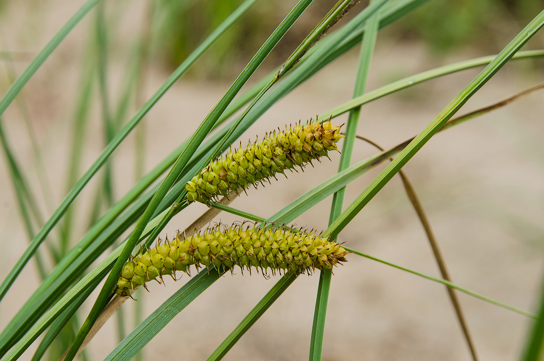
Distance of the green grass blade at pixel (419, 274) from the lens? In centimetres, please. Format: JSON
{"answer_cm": 9.3}
